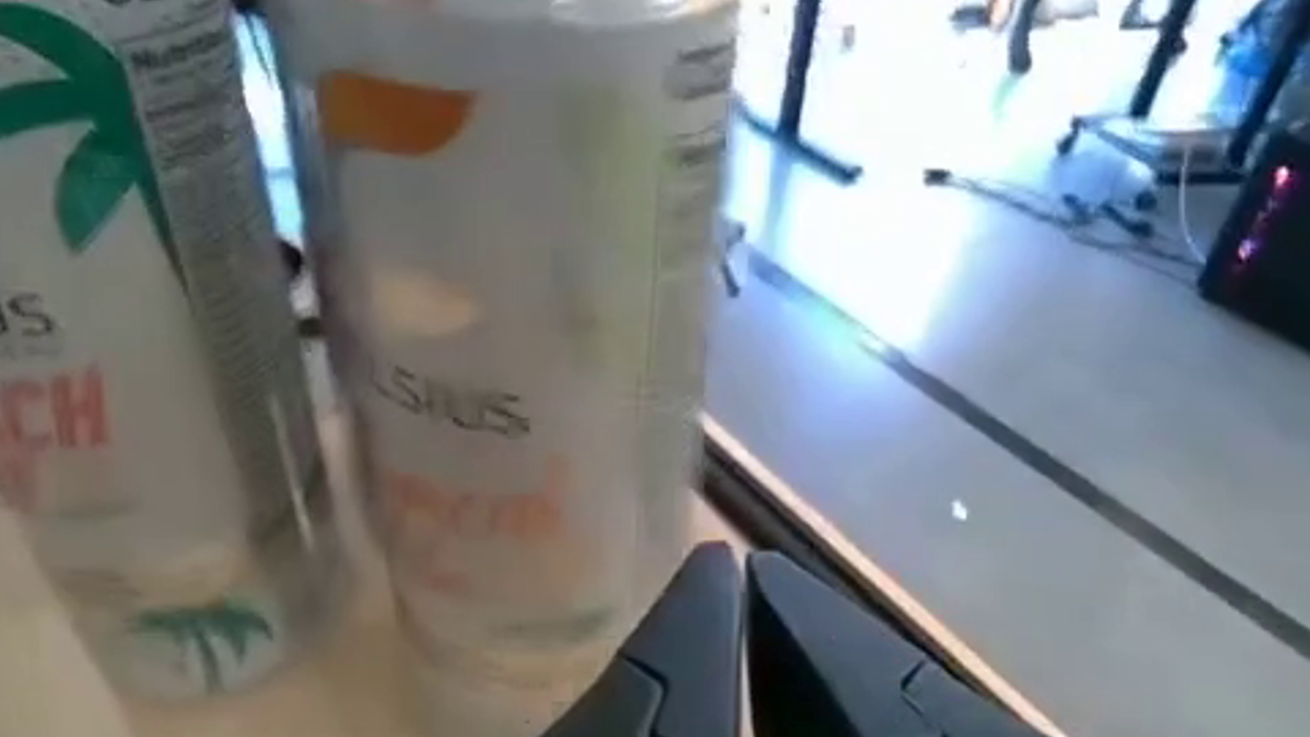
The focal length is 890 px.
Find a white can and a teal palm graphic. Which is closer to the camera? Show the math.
White can: pixel (511, 61), depth ≈ 9.4 cm
Teal palm graphic: pixel (88, 96), depth ≈ 11.9 cm
Comparison: 9.4 < 11.9
Closer: white can
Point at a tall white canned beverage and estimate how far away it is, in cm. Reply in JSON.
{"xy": [15, 83], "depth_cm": 11.3}
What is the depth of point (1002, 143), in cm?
335.6
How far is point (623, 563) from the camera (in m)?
0.152
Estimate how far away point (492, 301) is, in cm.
11.2
